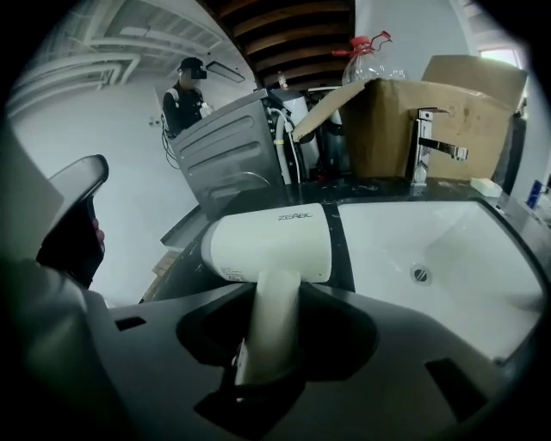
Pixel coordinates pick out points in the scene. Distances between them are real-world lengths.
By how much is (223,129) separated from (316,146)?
994 millimetres

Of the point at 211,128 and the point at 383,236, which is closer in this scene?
the point at 383,236

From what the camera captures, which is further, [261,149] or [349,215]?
[261,149]

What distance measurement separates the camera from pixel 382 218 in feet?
0.631

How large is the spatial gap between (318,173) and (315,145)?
1.409 ft

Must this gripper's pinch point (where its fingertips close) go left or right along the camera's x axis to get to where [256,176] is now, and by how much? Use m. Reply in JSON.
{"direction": "left", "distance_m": 0.071}

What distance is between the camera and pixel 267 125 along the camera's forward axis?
0.378 meters

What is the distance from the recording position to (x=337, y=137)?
99.5 cm

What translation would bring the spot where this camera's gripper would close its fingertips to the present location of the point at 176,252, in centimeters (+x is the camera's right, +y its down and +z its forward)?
(-115.8, 33.7, 118.5)

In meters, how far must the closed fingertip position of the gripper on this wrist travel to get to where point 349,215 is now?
0.190

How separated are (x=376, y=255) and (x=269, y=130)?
1.487 ft

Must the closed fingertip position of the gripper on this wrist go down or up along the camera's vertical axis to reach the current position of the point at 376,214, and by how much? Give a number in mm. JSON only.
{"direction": "up", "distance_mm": 63}

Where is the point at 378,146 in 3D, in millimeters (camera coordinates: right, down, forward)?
(286, -204, 279)

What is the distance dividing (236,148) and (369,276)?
53.5cm

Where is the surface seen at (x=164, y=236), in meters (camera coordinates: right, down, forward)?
(-1.460, 0.219, 1.383)

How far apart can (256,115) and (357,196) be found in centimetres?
39.8

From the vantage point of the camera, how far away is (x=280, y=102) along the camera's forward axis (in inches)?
16.95

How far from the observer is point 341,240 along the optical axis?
6.57 inches

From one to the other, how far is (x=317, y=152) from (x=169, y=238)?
2.055 meters

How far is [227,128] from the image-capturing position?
40.6 centimetres

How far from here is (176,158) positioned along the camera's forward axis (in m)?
0.524

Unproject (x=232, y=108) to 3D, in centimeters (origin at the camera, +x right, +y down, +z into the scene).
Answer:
(-14.9, -38.8, 35.7)

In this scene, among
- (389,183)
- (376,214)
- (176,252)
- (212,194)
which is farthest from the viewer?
(176,252)

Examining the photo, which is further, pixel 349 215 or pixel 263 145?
pixel 263 145

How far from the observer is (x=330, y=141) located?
1054 millimetres

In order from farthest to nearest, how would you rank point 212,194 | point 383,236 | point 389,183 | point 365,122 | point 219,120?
point 212,194 > point 219,120 > point 365,122 > point 389,183 > point 383,236

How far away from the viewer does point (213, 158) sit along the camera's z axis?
19.36 inches
